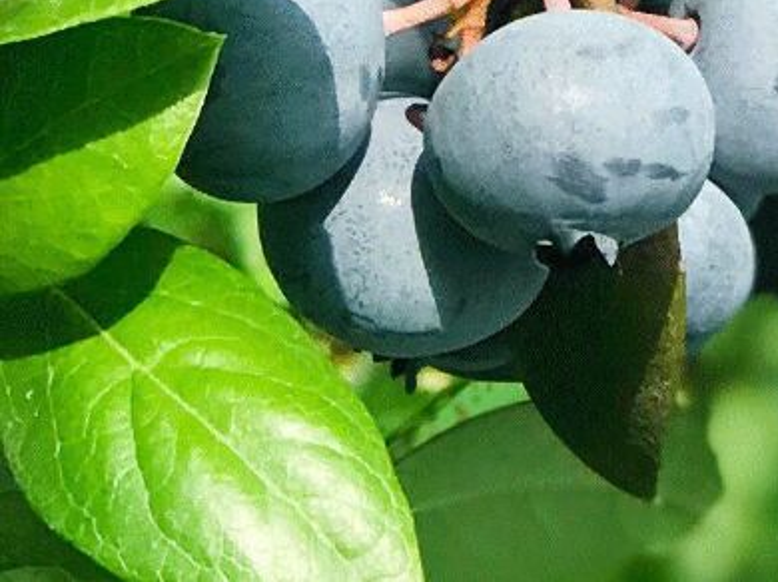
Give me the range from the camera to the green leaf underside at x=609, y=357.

It's about 20.0 centimetres away.

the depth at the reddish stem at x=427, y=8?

It's 19.3 centimetres away.

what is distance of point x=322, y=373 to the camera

18.9 centimetres or so.

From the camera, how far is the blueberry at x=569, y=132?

Roughly 18.2 centimetres from the viewpoint.

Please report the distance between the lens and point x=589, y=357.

Approximately 20.1 centimetres.

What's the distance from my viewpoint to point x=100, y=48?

Around 18.2 centimetres.

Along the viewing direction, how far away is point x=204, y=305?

That's 19.1 centimetres.

